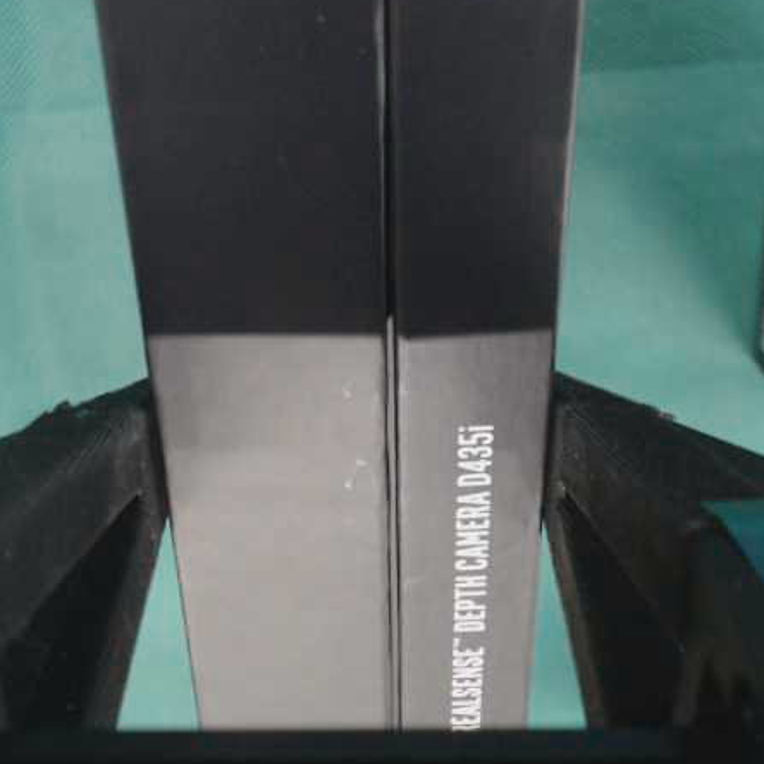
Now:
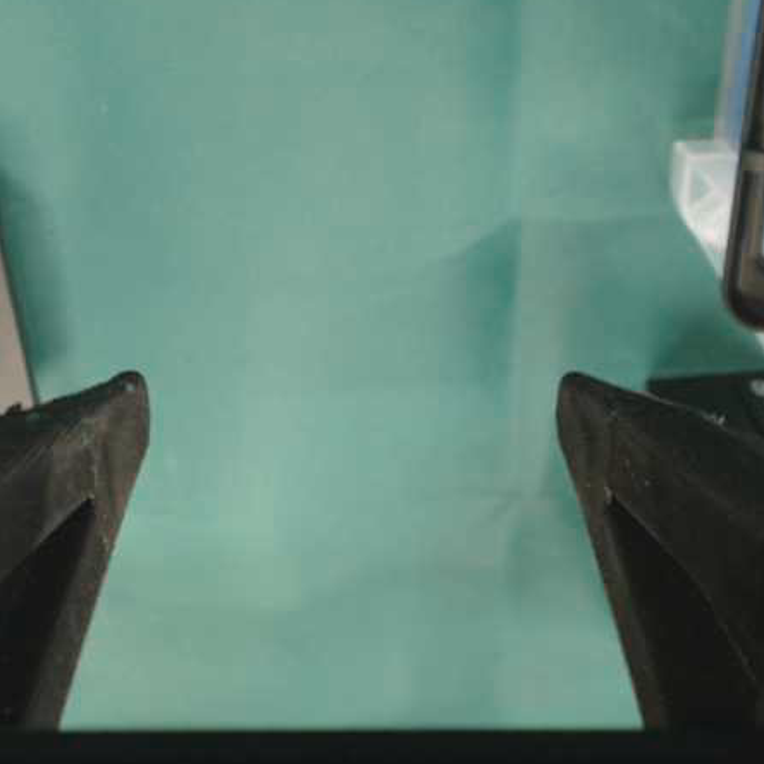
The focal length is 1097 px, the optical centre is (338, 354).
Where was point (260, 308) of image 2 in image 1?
out of view
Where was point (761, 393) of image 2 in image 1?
out of view
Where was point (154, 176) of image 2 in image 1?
out of view
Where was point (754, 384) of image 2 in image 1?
out of view
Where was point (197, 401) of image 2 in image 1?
out of view
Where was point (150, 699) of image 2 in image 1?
out of view
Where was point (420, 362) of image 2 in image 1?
out of view
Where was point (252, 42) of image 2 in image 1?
out of view
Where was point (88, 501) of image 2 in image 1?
on the gripper
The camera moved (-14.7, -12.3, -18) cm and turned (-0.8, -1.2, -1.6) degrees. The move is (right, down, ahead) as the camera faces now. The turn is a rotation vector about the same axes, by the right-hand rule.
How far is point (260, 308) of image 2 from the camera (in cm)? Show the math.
Same point in image 1: out of view, so can't triangulate
Estimated depth ≈ 40.9 cm
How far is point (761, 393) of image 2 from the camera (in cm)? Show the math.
Same point in image 1: out of view, so can't triangulate
Estimated depth ≈ 41.7 cm
